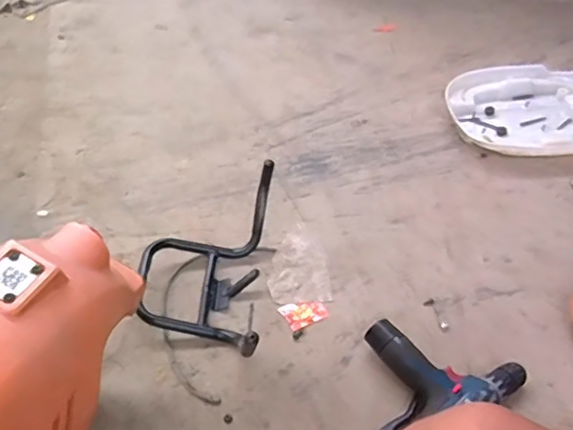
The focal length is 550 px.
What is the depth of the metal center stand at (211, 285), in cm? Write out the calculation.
Endpoints: (265, 161), (248, 357)
Real size ~ 32.1 cm
Apparent size = sqrt((265 - 248)**2 + (357 - 161)**2) = 197 px
Depth = focal length * real size / apparent size = 550 * 32.1 / 197 = 89.6 cm
